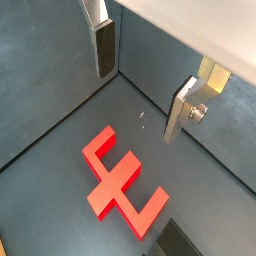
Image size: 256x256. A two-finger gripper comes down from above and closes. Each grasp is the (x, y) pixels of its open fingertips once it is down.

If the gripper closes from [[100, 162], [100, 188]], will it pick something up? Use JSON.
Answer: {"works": false, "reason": "too_narrow"}

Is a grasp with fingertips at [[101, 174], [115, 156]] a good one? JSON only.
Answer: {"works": false, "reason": "finger_hits_object"}

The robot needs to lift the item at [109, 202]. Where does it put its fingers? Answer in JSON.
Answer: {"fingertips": [[120, 155], [139, 188]]}

